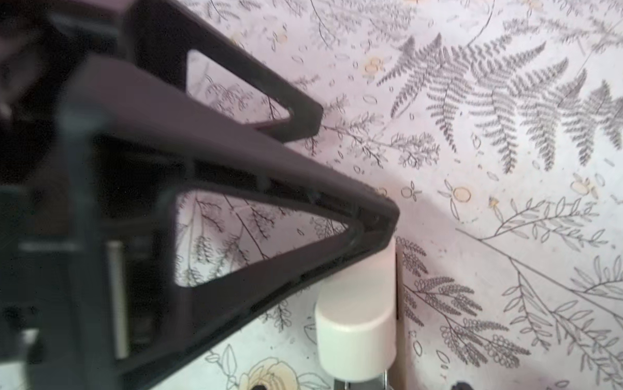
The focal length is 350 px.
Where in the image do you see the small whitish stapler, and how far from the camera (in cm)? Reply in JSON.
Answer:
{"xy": [356, 329], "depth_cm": 10.2}

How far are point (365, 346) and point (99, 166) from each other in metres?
0.081

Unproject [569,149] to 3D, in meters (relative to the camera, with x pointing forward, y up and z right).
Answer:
(0.164, 0.022, 0.134)

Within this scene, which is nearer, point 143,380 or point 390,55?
point 143,380

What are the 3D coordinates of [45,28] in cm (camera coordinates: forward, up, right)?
(9.4, 3.7, -6.2)

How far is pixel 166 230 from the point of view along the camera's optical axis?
0.237ft

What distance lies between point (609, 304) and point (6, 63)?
195 millimetres

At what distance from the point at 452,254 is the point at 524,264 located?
1.22 inches

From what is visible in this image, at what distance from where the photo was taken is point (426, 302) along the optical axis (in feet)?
0.472

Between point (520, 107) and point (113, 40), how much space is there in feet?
0.622

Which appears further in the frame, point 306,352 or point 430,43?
point 430,43

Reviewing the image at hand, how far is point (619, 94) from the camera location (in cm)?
17.4

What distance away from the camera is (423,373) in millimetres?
130

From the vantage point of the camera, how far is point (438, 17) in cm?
24.1

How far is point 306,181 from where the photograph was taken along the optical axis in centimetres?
8.0

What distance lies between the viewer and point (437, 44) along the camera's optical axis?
0.227 metres

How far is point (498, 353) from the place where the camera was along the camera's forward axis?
0.415ft
